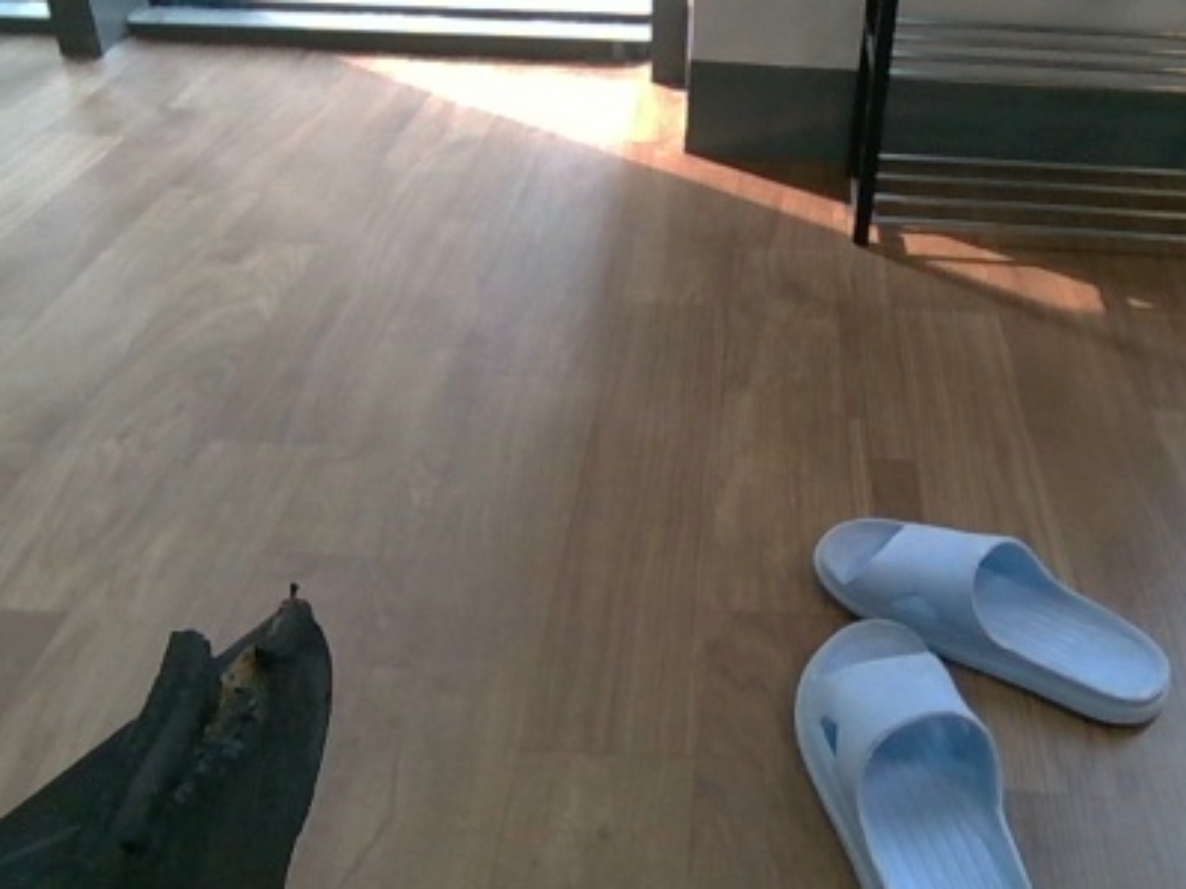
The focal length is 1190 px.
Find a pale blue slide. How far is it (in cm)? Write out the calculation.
Pixel: (902, 763)
Endpoints: (849, 853), (999, 784)
Apparent span = sqrt((999 - 849)^2 + (853 - 784)^2) = 165 px
Real span ≈ 9.3 cm
Depth = focal length * real span / apparent span = 1190 * 9.3 / 165 = 67.1 cm
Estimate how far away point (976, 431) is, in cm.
98.3
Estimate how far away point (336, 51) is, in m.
1.83
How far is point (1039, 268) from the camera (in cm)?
122.8
